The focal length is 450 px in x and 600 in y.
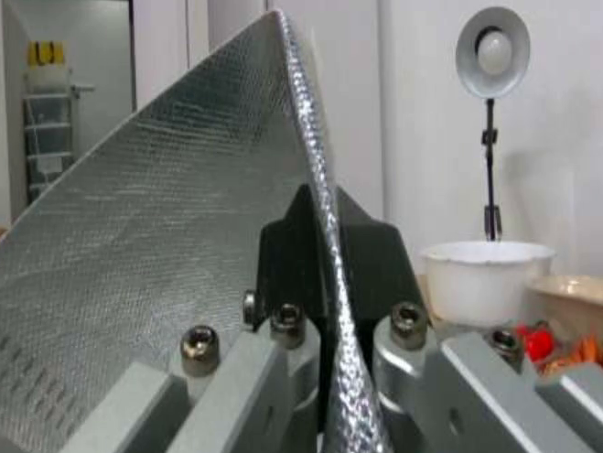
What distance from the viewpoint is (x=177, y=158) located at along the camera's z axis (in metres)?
0.16

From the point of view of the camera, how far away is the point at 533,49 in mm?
1033

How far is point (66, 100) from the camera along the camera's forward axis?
3.68 metres

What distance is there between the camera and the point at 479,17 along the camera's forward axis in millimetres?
792

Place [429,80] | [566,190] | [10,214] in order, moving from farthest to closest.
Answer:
1. [10,214]
2. [429,80]
3. [566,190]

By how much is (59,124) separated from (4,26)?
0.75 metres

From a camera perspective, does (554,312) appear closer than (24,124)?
Yes

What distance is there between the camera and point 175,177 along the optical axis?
163mm

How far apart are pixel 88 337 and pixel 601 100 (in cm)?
102.5

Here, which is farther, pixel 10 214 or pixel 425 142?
pixel 10 214

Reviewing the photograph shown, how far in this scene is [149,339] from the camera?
0.561 ft

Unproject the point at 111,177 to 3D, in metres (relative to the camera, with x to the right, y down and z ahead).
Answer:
(-0.069, -0.013, 0.159)

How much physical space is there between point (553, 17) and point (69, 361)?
3.632ft

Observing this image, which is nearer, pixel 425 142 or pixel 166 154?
pixel 166 154

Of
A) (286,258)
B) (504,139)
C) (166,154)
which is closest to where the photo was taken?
(286,258)

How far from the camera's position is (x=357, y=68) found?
5.079 feet

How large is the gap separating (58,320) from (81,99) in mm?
4781

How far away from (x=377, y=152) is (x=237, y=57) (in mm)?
1471

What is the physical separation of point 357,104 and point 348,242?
1483mm

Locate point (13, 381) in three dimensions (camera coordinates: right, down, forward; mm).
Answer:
(-105, 42, 159)

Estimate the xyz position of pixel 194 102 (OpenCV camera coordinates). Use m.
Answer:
(-0.039, -0.034, 0.158)

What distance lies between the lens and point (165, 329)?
0.17 meters

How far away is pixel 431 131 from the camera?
138.2 cm
